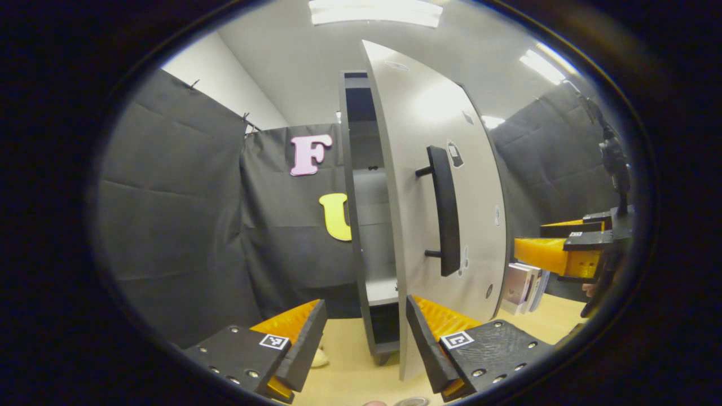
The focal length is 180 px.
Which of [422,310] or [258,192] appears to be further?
[258,192]

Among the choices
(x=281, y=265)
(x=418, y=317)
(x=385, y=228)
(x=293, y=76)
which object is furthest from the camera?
(x=293, y=76)

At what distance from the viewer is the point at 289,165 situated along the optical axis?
1011 mm

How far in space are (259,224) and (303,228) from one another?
250 millimetres

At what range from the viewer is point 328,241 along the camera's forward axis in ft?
3.043

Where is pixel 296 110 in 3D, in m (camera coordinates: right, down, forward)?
(-0.907, -1.541, 2.134)

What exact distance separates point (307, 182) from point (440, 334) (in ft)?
3.363

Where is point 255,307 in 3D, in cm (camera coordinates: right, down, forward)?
(-57.1, 62.8, 71.5)

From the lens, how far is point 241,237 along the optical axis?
32.12 inches

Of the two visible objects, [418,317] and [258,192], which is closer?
[418,317]

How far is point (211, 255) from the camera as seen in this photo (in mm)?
569

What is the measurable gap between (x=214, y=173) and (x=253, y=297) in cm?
76.9

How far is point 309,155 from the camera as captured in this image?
41.54 inches

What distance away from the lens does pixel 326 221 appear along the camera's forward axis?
968 mm

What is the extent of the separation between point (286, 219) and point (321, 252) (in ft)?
0.894

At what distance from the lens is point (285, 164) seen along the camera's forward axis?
99.9 cm

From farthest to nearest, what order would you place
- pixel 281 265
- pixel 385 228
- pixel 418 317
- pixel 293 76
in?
pixel 293 76
pixel 281 265
pixel 385 228
pixel 418 317

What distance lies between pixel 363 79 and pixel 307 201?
760mm

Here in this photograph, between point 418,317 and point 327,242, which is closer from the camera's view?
point 418,317

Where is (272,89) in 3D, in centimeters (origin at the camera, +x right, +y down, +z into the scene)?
(-107.5, -162.0, 157.5)

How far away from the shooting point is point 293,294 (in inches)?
31.90

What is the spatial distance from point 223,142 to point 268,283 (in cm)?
92.4

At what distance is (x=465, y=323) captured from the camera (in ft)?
0.246
